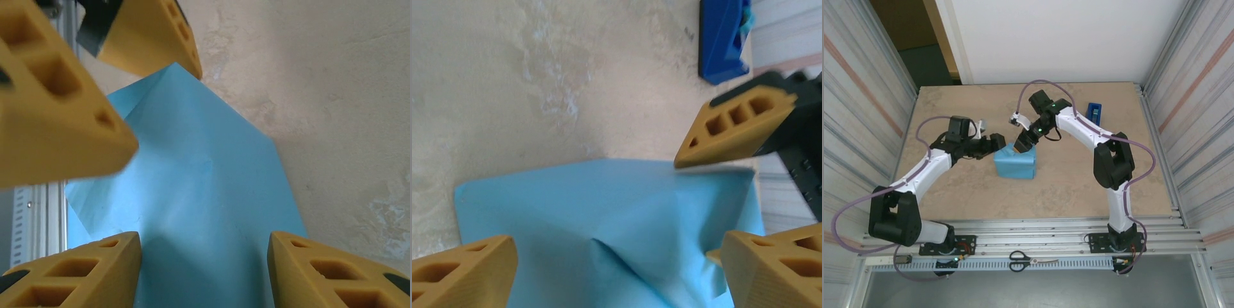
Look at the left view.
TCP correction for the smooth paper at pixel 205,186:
Left by 0mm, then up by 13mm
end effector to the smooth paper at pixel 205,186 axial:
18mm
